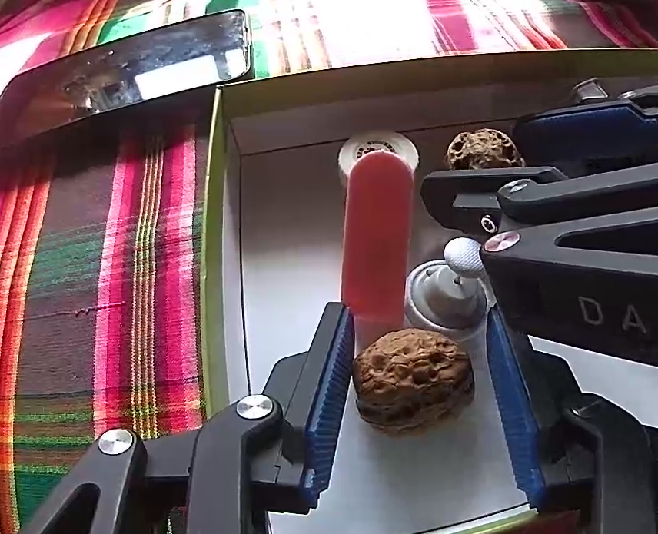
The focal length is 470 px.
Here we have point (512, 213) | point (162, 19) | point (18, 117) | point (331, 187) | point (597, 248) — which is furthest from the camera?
point (162, 19)

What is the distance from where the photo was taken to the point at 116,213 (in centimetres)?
17.9

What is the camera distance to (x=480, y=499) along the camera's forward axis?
4.43 inches

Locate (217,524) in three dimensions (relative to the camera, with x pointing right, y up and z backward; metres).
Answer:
(-0.017, -0.037, -0.059)

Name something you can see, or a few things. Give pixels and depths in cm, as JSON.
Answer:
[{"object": "flat walnut", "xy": [413, 390], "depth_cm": 10.7}]

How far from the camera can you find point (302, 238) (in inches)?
6.34

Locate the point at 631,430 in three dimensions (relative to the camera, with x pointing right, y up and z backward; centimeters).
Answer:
(4.8, -3.0, -6.4)

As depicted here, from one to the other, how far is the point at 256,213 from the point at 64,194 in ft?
0.316

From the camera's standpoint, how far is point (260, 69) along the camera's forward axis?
21.4 centimetres

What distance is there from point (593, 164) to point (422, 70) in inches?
2.75

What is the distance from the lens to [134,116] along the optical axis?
198 mm

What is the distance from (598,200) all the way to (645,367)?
0.255 feet

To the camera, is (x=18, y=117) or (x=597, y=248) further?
(x=18, y=117)

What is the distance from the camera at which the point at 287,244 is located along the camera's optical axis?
0.160 m

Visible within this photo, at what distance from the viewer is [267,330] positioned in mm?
144

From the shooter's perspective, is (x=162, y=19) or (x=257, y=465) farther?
(x=162, y=19)

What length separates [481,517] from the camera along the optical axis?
4.33 inches

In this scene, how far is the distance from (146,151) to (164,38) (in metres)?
0.076
